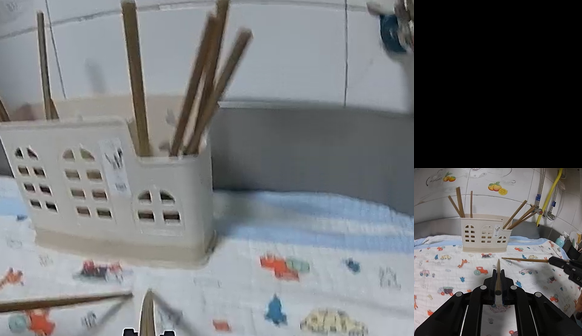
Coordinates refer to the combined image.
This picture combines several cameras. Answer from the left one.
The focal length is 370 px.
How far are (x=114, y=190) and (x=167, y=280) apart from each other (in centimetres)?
9.1

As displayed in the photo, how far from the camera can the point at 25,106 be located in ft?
1.16

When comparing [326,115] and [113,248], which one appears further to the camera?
[326,115]

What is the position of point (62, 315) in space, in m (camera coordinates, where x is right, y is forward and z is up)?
(-0.119, 0.275, -0.120)

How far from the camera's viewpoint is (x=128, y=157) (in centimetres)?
28.8

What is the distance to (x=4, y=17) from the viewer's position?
0.40 meters

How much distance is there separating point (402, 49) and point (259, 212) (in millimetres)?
242

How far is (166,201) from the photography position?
11.99 inches

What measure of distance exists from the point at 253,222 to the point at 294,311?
0.420 ft

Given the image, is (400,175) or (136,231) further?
(400,175)

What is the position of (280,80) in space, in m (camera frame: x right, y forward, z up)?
(0.081, 0.399, 0.098)

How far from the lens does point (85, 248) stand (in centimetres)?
34.7

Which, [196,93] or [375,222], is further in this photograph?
[375,222]

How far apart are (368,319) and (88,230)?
26.1 centimetres

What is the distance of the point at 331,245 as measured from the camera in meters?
0.35

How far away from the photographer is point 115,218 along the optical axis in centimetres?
32.0

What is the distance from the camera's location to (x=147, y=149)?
0.28m
